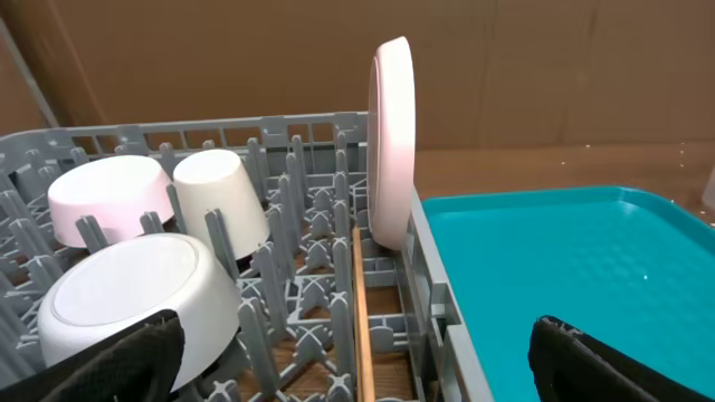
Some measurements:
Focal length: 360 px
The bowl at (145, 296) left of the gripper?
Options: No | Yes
Yes

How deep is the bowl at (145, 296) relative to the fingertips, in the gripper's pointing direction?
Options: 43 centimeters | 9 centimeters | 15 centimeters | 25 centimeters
9 centimeters

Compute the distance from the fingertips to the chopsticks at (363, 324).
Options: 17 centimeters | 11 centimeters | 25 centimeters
17 centimeters

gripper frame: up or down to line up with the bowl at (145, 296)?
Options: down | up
down

